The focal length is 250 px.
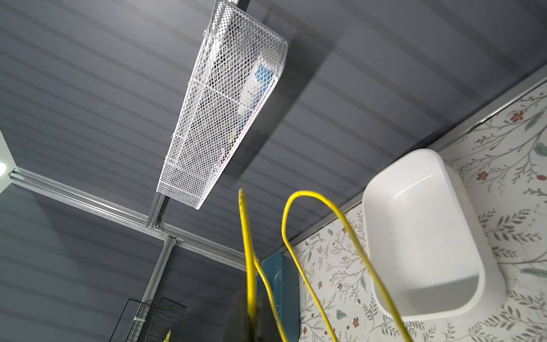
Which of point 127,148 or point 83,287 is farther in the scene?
point 83,287

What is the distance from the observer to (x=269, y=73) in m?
0.320

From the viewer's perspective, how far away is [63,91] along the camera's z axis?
1.712ft

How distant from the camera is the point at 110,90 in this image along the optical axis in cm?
50.9

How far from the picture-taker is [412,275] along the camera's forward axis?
0.439m

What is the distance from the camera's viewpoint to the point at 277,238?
91.1 centimetres

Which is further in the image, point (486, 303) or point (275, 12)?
point (275, 12)

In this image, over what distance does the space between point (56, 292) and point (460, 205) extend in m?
1.005

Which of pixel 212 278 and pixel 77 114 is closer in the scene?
pixel 77 114

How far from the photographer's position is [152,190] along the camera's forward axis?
77.6cm

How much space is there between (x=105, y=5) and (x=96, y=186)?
1.987 feet

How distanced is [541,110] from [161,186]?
645 mm

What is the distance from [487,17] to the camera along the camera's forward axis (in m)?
0.370

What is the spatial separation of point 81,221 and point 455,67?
1091mm

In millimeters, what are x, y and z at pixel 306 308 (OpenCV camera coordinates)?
(81, 334, 654)

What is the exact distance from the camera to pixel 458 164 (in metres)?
0.448

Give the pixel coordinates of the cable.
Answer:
(317, 294)

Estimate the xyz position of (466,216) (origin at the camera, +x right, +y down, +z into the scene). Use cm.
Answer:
(25.1, 5.6, 34.6)
